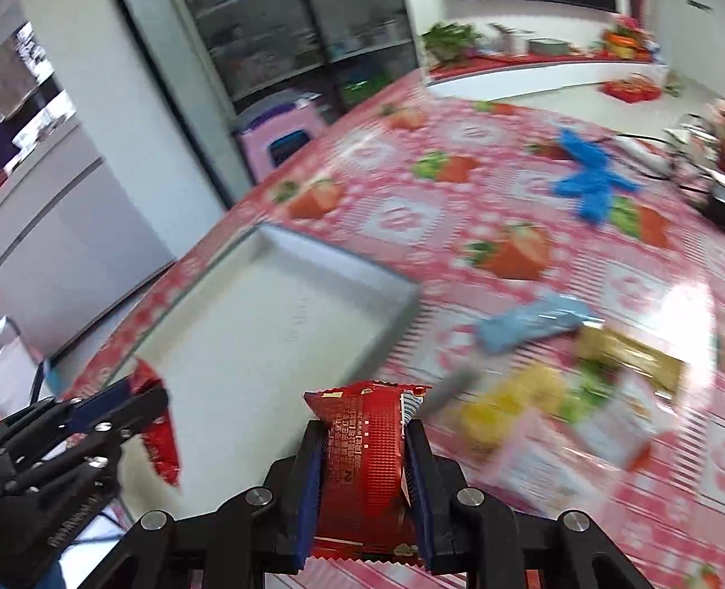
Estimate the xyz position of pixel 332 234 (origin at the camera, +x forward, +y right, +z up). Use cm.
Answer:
(37.6, -3.2, 6.5)

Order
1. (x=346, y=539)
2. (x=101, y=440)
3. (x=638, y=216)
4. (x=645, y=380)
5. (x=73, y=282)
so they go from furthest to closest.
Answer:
(x=73, y=282), (x=638, y=216), (x=645, y=380), (x=101, y=440), (x=346, y=539)

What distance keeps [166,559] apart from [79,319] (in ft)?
5.67

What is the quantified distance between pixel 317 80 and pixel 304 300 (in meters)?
1.42

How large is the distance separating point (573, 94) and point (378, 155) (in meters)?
2.36

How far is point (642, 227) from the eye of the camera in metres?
0.29

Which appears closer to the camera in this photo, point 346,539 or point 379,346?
point 346,539

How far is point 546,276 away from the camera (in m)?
0.28

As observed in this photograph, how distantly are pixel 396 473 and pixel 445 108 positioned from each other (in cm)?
61.4

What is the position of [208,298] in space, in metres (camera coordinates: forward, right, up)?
(0.343, -0.161, -0.001)

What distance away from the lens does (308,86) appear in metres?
1.35

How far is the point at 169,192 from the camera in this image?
3.468ft

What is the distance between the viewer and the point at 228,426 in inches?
9.79

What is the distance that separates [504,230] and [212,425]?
12.59 inches

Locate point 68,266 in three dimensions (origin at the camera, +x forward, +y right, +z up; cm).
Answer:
(106.5, -120.2, 16.4)

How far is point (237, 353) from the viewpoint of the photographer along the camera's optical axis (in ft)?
0.97

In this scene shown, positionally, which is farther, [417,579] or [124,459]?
[124,459]

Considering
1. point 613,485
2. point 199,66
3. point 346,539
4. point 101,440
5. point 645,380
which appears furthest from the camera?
point 199,66

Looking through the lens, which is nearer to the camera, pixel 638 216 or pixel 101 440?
pixel 101 440

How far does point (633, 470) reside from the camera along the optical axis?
0.16m

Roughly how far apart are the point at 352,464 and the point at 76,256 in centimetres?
152.3

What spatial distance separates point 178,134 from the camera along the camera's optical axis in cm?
95.0

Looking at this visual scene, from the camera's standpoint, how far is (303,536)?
0.06 meters
